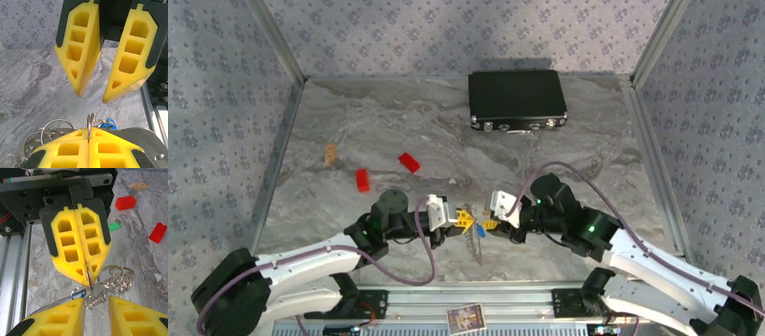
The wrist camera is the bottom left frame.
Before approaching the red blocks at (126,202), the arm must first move 3.8in to the right and 1.2in up.
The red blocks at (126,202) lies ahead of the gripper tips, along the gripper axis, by 15.3in.
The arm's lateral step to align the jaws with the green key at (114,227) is 2.2in to the right.
